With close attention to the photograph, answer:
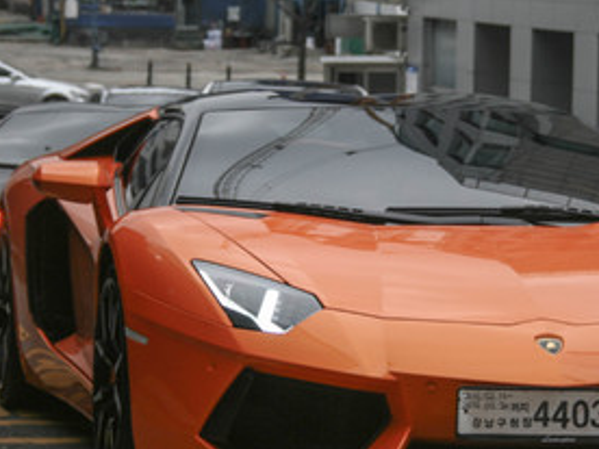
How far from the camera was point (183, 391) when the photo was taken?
6263 millimetres

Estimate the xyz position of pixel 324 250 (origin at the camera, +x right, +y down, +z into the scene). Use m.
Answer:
(0.07, 0.07, 6.49)

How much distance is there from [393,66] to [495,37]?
22.5 ft

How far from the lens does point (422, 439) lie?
6.07m

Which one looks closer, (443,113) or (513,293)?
(513,293)

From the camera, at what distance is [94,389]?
7.11 m

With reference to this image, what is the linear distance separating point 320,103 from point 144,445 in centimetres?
181

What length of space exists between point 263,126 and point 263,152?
21cm

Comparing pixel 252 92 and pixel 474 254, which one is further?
pixel 252 92

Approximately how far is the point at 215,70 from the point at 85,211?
64.6 metres

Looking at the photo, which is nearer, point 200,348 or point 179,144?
point 200,348

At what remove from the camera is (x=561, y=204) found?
7.12 m

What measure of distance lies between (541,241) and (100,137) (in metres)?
2.70

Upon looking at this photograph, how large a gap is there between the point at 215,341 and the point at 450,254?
798mm

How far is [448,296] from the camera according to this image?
628 centimetres

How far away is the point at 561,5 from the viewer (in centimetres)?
3996

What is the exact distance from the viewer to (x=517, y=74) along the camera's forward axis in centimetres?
4211

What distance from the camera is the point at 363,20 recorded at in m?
62.0

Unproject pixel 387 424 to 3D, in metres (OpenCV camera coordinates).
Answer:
(0.23, 0.53, 6.09)

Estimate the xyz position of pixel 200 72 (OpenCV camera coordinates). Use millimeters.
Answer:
(-3062, -4710, 70788)

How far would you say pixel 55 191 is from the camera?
779 centimetres
